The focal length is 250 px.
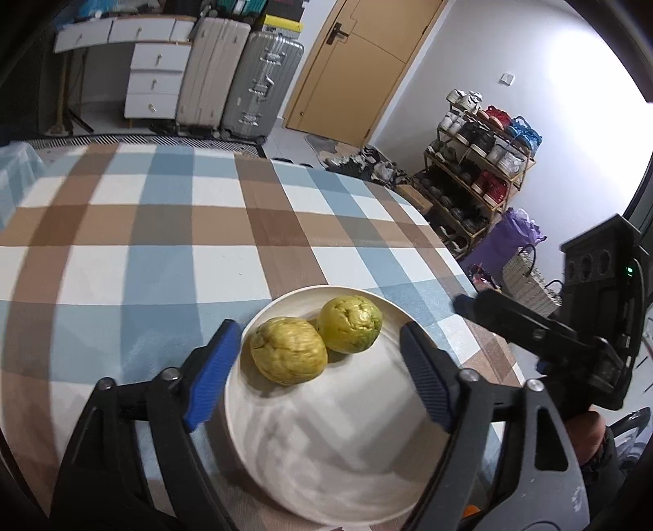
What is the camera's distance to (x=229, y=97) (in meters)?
1.243

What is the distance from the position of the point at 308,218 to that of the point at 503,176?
140.5cm

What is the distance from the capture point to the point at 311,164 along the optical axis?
5.473 feet

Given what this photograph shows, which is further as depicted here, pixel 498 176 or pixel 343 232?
pixel 498 176

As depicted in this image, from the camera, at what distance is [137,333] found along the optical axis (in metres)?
0.140

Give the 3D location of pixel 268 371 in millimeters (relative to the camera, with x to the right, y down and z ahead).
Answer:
(-33, 72, 144)

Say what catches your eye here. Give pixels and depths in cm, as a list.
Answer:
- checked tablecloth (163, 229): 21.4 cm
- white plate (327, 449): 13.6 cm

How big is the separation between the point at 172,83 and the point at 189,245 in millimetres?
1452

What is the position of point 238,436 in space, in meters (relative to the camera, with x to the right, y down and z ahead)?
(-0.046, 0.103, 0.110)

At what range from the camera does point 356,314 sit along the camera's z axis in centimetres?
17.6

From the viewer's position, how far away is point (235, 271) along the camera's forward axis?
21.9 centimetres

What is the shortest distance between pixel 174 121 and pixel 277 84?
0.682 metres

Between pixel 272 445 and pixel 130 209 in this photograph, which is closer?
pixel 272 445

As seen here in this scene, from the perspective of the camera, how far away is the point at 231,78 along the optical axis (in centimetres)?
113.2

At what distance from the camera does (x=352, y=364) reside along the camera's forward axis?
0.194m

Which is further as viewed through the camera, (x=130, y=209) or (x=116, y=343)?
(x=130, y=209)

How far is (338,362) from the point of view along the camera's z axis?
190 millimetres

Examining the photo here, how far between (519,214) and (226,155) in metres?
1.493
